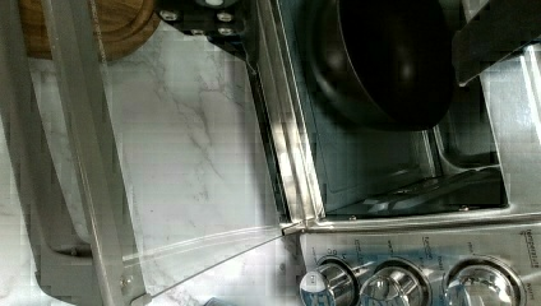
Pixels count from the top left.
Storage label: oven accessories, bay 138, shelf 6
How much larger is the depth of pixel (x=396, y=156) than that of pixel (x=296, y=129)?

10.6 cm

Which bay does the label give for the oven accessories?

Bay 138

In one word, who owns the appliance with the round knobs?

Unknown

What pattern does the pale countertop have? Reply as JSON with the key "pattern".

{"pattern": "marble veining"}

If you measured from the camera, would pixel (x=452, y=181) or pixel (x=40, y=236) be closer?

pixel (x=40, y=236)

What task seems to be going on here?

Moving cookware in or out of an oven

